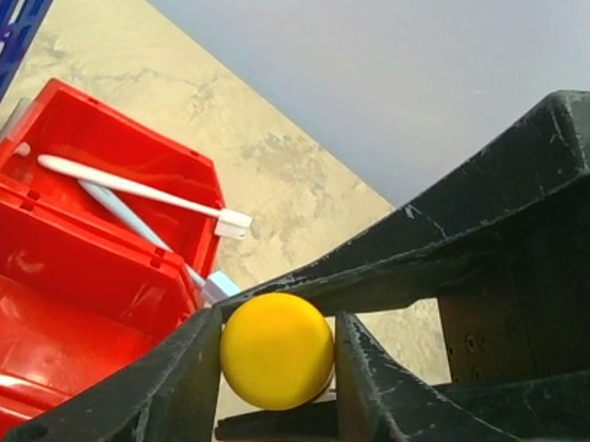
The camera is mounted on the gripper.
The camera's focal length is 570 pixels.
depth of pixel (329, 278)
About 15.6 centimeters
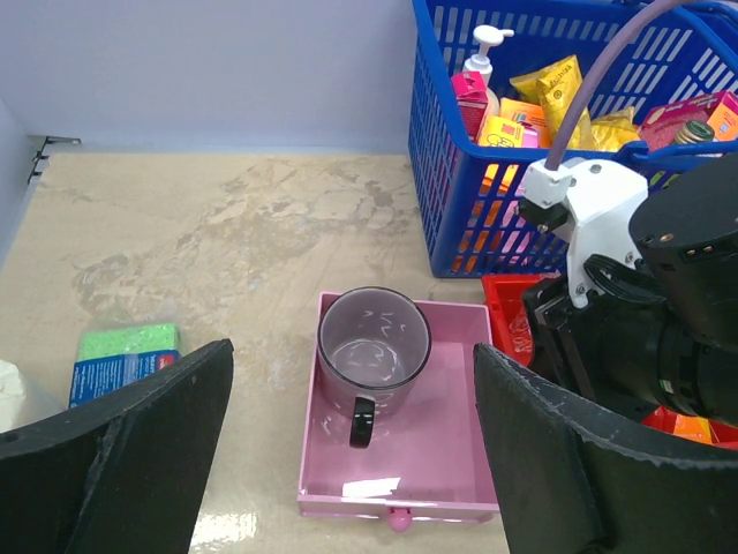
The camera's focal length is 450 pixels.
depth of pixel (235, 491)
About 35.7 centimeters
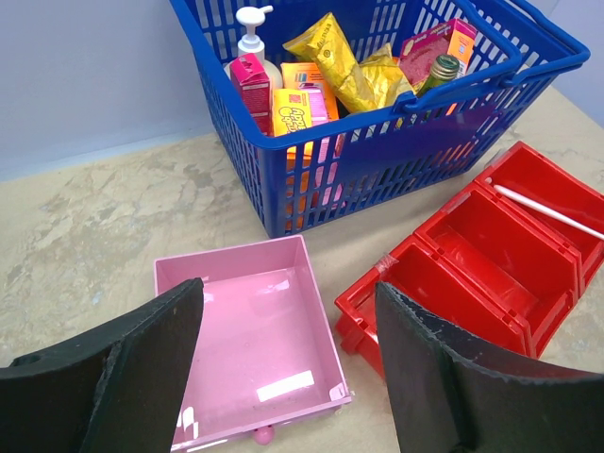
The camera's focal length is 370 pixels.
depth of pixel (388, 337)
About 12.5 centimeters
